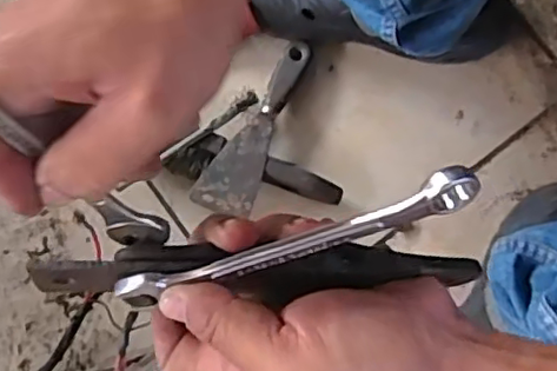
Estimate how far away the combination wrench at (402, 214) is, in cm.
25.3
